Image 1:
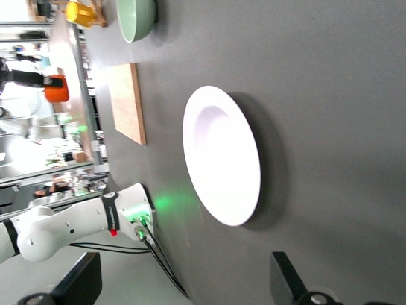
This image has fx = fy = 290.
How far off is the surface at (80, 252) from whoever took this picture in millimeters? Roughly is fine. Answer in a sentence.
The z-distance from the camera to the surface at (80, 252) is 1022mm.
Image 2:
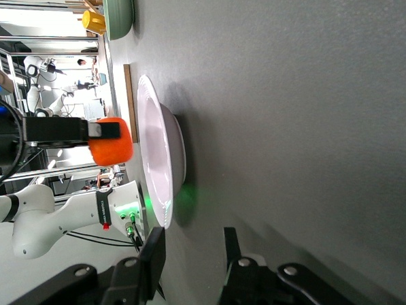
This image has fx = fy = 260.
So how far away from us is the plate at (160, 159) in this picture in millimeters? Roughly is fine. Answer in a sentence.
Seen from the camera, the plate at (160, 159) lies at a depth of 439mm.
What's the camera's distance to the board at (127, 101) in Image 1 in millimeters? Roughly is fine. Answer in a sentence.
The z-distance from the camera to the board at (127, 101) in Image 1 is 903mm.
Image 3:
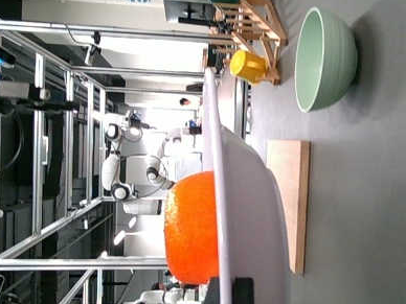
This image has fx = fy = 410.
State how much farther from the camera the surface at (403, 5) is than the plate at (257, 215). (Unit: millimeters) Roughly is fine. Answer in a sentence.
How much farther the surface at (403, 5) is than the plate at (257, 215) from the camera: 200mm.
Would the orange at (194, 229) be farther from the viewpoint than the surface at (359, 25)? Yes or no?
no
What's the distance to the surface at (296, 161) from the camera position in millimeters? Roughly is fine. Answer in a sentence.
Along the camera's viewing axis, the surface at (296, 161) is 719mm out.
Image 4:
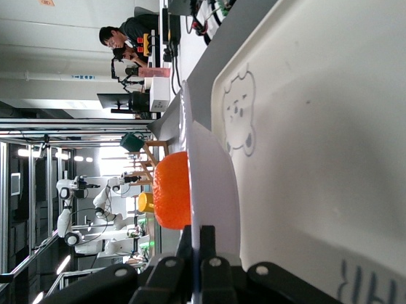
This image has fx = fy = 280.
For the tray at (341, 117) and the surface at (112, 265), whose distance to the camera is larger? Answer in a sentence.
Of the tray at (341, 117) and the surface at (112, 265), the more distant from the viewpoint is the tray at (341, 117).
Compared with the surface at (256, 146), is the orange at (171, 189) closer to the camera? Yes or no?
yes
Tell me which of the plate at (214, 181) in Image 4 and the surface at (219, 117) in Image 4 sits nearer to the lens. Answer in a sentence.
For the plate at (214, 181) in Image 4 versus the surface at (219, 117) in Image 4, closer to the camera is the plate at (214, 181) in Image 4.
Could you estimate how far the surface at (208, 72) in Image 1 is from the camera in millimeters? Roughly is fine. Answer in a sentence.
As far as I can tell, the surface at (208, 72) in Image 1 is 481mm from the camera.
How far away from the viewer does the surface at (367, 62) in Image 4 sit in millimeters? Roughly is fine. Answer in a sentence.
From the lens, the surface at (367, 62) in Image 4 is about 141mm away.
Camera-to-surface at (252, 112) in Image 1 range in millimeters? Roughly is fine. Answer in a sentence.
As far as I can tell, the surface at (252, 112) in Image 1 is 401mm from the camera.
